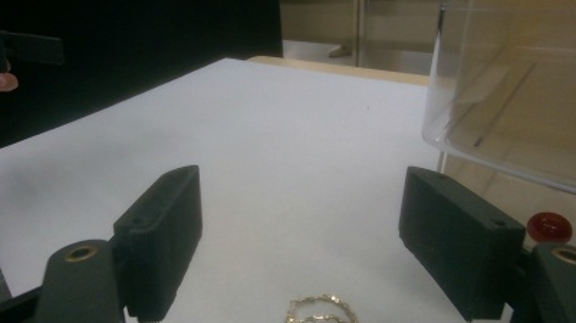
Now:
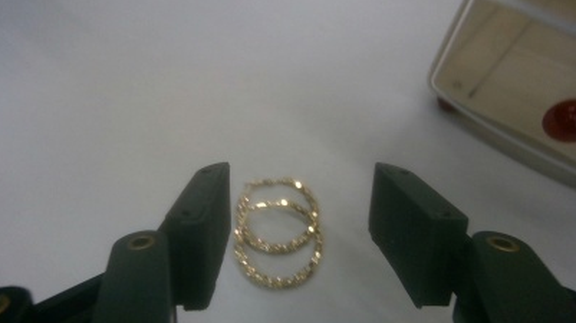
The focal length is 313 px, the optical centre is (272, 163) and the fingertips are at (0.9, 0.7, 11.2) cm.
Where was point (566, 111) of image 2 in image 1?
[541, 221]
